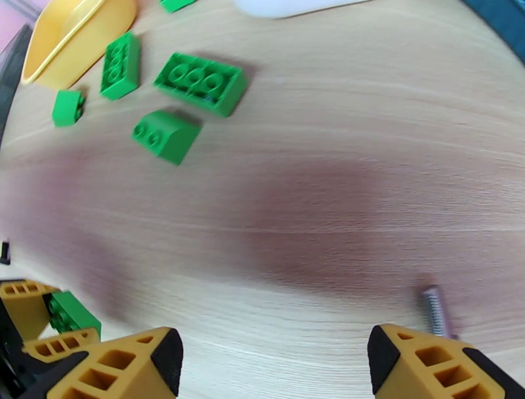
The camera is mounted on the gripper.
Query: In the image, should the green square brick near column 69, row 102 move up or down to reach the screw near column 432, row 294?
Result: down
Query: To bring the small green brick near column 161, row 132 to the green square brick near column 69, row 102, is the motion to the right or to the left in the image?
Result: left
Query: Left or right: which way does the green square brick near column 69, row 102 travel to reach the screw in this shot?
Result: right
